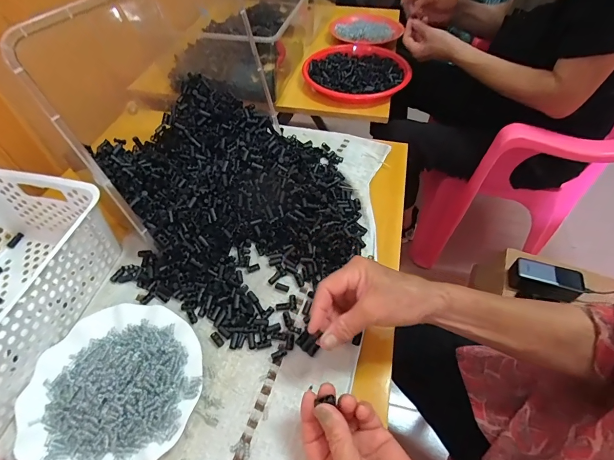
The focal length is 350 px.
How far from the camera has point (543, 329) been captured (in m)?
0.347

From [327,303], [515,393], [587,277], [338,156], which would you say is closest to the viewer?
[327,303]

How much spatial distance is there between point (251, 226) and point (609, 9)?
2.517 ft

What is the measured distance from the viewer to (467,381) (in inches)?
17.76

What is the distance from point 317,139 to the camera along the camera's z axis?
0.660 meters

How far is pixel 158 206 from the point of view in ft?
1.565

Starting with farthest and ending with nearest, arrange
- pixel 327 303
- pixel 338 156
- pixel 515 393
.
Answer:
pixel 338 156 > pixel 515 393 > pixel 327 303

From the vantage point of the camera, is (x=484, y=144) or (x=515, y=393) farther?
(x=484, y=144)

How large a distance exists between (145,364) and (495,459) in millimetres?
391

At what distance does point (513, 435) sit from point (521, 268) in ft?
1.505

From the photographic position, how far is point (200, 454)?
352mm

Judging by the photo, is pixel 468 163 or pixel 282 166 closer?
pixel 282 166

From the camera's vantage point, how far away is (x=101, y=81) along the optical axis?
81.1 centimetres

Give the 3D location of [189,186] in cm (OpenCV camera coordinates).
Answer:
(-17.2, -6.4, 50.5)

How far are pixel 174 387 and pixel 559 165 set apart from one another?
2.792ft

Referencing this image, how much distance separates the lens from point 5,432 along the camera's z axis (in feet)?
1.169

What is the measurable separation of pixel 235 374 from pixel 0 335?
0.756 ft

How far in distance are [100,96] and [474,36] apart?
3.067 feet

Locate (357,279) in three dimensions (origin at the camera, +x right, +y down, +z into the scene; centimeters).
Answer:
(4.9, 4.9, 34.0)

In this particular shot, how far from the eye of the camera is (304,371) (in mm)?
398

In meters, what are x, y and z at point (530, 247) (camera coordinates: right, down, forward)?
(0.639, 0.051, 0.989)

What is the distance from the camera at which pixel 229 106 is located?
0.573 meters
